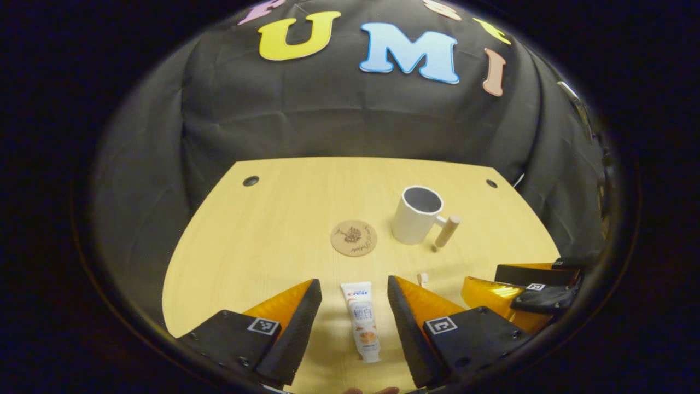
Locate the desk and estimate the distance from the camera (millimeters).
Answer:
(262, 235), 337 millimeters

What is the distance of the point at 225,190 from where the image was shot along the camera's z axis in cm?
44.6

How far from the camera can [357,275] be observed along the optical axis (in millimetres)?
285

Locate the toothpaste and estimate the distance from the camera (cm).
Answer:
[362, 321], 20.2 cm

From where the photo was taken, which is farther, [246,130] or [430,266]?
[246,130]

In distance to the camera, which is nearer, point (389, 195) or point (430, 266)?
point (430, 266)

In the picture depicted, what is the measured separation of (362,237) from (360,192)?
15.9 centimetres

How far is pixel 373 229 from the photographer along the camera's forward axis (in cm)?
36.8

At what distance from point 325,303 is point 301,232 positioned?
174 mm

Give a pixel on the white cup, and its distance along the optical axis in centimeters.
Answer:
[415,214], 27.6 centimeters

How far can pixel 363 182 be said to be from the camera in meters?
0.500

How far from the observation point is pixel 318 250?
323mm

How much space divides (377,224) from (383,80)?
1.928ft

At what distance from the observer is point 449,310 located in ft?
0.243

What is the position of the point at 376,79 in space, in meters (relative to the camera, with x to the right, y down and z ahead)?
(0.099, -0.514, 0.503)

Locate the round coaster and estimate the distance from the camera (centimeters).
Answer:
(354, 238), 34.9 centimeters

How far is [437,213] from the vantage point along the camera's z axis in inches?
10.63

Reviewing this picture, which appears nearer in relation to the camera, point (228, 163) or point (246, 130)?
point (246, 130)

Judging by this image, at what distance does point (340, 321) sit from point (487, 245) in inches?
14.14

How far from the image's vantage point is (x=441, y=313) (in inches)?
2.88

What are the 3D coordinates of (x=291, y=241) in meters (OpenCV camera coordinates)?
(-0.120, 0.095, 0.334)
